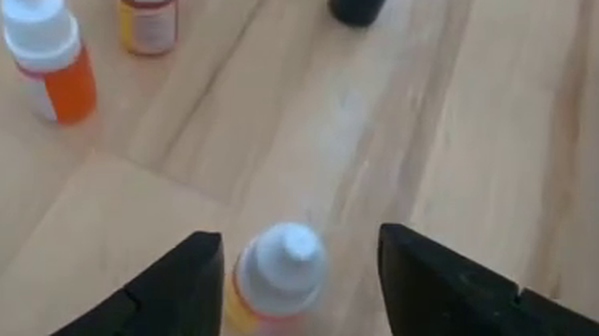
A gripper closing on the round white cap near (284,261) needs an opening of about 1.7 cm.
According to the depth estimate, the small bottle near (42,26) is 12.3 cm from the camera.
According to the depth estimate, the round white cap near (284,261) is 9.9 cm from the camera.
